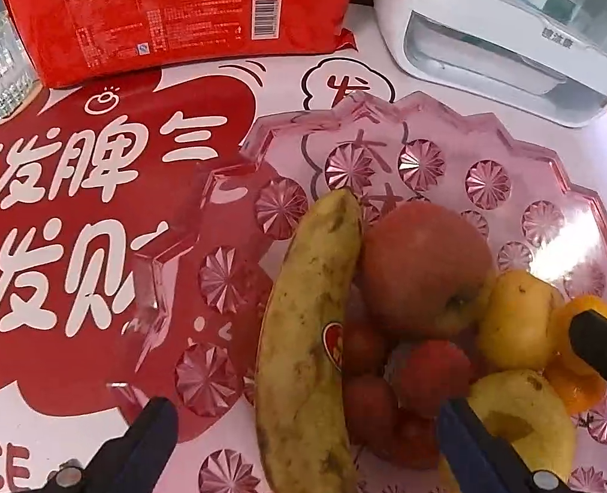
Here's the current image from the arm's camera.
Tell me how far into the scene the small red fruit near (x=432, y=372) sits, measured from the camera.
I'd estimate 14.1 centimetres.

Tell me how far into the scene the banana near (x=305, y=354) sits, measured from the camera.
I'd estimate 13.2 centimetres.

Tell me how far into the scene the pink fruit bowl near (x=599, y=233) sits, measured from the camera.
I'd estimate 17.1 centimetres.

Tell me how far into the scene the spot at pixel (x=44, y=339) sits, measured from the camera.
I'd estimate 17.3 centimetres.

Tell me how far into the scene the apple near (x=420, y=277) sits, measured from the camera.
I'd estimate 14.9 centimetres.

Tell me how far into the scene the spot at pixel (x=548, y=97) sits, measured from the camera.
I'd estimate 30.1 centimetres.

